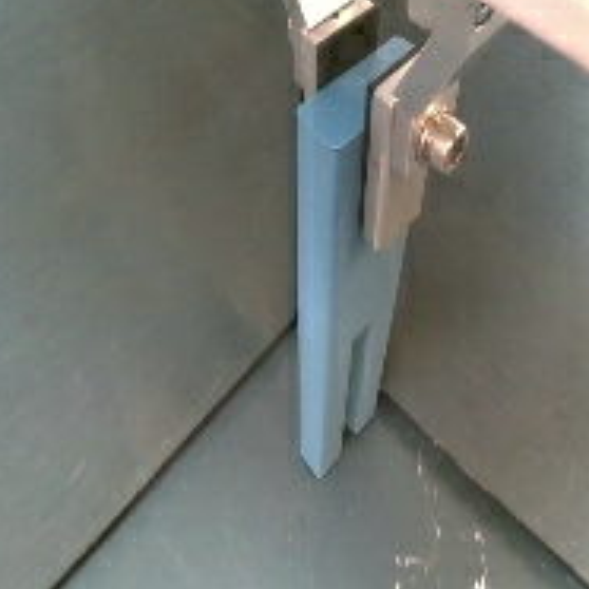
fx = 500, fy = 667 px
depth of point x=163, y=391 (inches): 9.5
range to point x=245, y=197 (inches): 10.3
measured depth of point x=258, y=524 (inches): 9.0
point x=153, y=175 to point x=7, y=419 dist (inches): 3.9
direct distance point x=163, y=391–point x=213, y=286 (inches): 1.8
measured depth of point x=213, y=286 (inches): 10.0
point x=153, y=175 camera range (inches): 9.4
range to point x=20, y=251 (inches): 8.4
